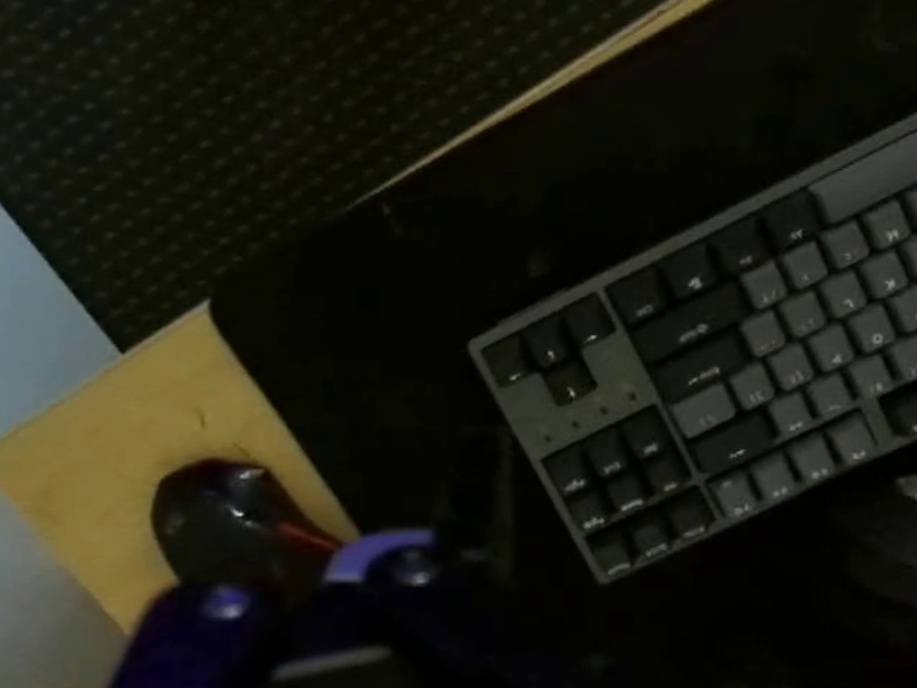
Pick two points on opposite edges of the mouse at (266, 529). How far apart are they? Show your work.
True size ≈ 8.4 cm
Edge pixels: (151, 514), (334, 539)
Apparent size = sqrt((334 - 151)^2 + (539 - 514)^2) = 185 px
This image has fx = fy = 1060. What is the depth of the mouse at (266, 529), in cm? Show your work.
Depth = focal length * true size / apparent size = 1060 * 8.4 / 185 = 48.1 cm
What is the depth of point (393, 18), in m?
1.19
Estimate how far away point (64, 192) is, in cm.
125.9
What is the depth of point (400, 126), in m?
1.23
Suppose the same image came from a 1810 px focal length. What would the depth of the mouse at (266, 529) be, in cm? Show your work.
Depth = focal length * true size / apparent size = 1810 * 8.4 / 185 = 82.2 cm
